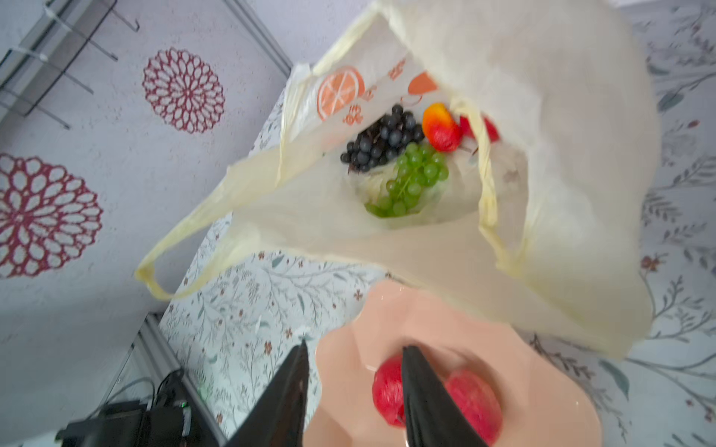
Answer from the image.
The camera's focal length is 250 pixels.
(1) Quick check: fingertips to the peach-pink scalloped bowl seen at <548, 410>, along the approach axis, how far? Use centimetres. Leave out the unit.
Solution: 5
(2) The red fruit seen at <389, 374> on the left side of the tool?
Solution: No.
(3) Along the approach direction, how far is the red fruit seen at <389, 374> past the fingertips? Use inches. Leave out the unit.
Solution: 4
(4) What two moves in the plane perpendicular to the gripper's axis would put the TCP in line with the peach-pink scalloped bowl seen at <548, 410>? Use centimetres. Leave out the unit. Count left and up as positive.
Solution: -15, -13
